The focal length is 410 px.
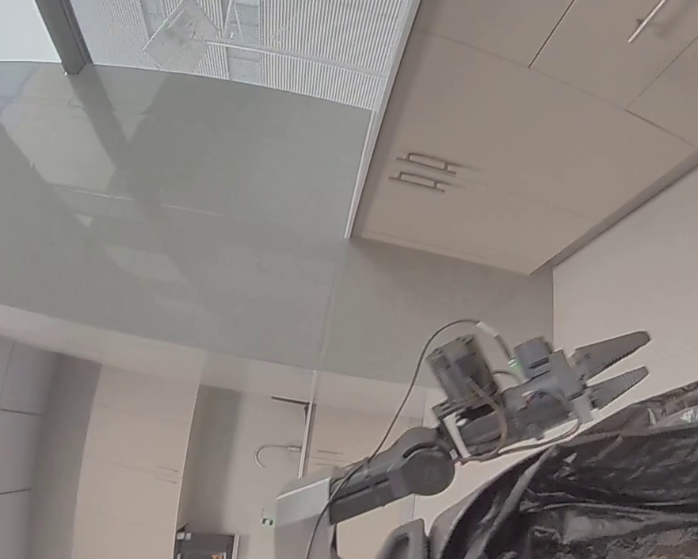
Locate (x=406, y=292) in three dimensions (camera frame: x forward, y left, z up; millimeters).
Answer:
(1328, -185, -42)

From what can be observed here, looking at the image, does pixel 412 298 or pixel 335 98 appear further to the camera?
pixel 335 98

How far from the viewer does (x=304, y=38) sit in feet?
4.280

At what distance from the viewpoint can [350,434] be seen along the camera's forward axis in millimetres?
2580

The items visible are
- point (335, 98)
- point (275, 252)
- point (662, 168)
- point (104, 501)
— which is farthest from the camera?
point (104, 501)

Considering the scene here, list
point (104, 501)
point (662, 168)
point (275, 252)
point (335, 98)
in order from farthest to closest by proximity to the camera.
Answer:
point (104, 501) > point (335, 98) > point (275, 252) > point (662, 168)

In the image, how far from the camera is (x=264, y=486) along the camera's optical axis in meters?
2.720

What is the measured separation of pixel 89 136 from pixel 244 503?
2449mm

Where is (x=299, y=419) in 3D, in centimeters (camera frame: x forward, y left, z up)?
(291.8, 38.4, -100.7)

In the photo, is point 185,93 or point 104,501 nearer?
point 185,93

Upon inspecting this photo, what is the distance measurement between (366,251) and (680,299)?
3.092 feet

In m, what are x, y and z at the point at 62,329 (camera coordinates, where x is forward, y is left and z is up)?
(1.322, 1.017, -0.154)

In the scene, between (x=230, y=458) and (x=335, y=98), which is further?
(x=230, y=458)

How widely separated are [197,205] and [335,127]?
58.2 cm

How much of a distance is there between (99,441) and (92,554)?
2.529 ft

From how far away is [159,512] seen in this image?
2.367 m

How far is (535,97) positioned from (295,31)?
3.005 ft

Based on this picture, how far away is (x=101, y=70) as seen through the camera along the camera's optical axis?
1.522 m

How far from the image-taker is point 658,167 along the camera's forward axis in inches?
30.47

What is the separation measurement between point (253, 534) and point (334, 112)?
2699 mm

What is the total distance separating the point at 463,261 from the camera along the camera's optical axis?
55.01 inches

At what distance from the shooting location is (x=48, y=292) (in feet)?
3.907

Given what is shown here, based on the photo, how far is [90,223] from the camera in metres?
1.287
